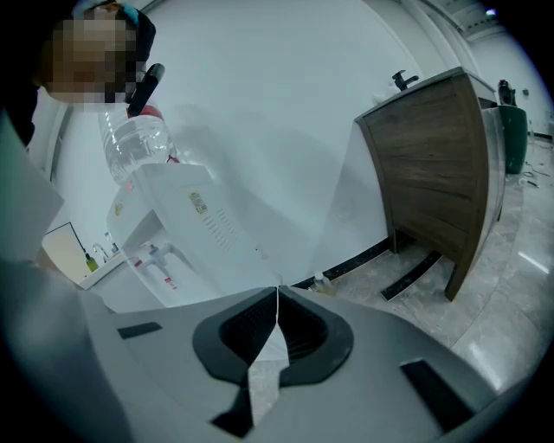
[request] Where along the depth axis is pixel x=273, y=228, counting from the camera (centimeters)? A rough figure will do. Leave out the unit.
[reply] 58
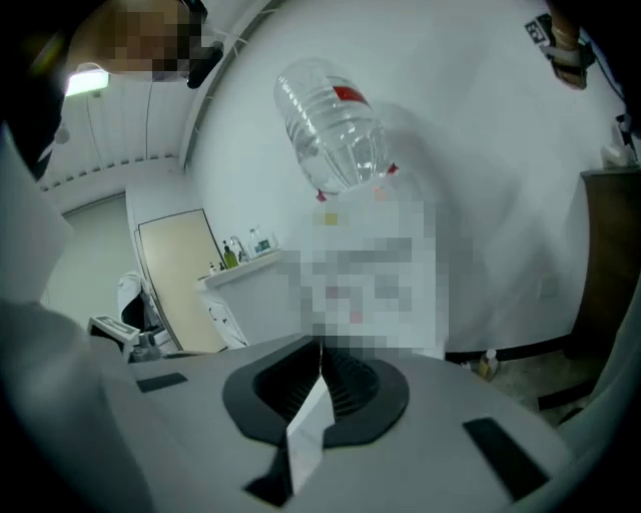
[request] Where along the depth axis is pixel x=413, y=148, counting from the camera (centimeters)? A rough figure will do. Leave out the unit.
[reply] 40
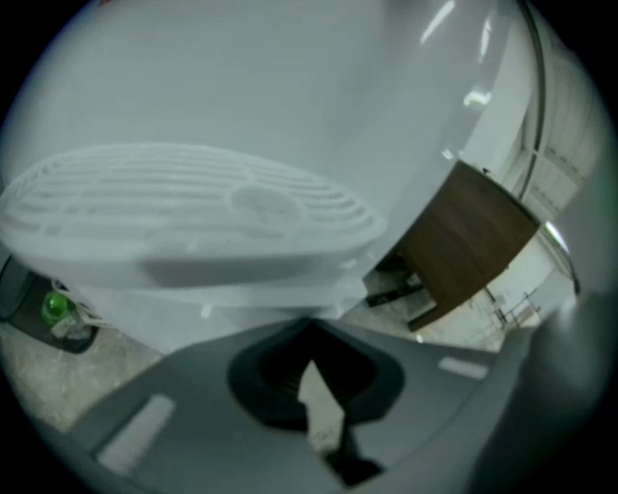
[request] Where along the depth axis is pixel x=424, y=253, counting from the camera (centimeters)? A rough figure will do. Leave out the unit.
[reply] 60
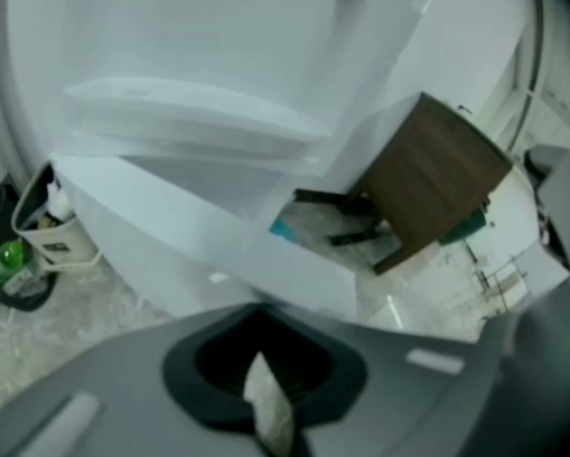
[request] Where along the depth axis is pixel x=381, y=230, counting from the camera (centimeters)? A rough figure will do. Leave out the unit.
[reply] 111
